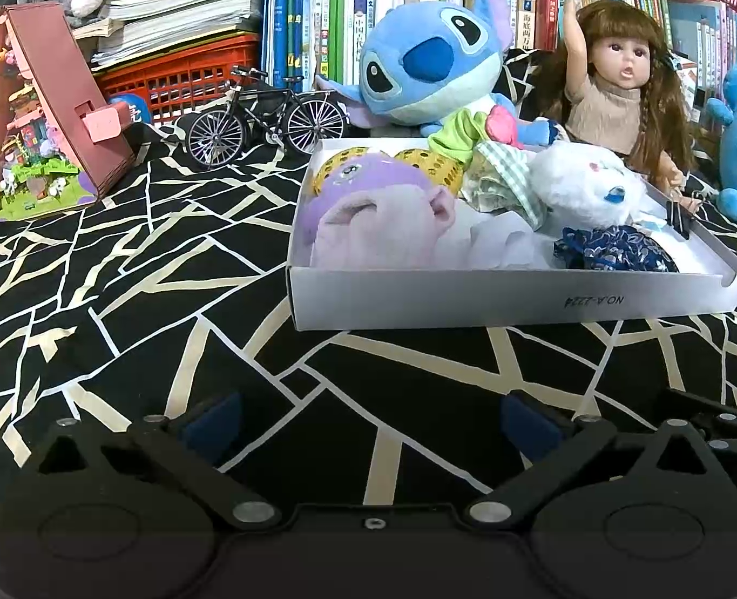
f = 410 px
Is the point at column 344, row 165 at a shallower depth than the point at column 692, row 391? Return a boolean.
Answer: False
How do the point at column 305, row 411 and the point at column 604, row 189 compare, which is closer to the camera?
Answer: point at column 305, row 411
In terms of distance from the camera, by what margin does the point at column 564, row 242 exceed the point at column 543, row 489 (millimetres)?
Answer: 156
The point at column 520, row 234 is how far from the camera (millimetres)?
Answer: 200
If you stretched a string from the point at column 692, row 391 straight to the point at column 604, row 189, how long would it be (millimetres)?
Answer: 128
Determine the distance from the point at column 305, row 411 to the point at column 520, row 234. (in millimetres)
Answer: 138
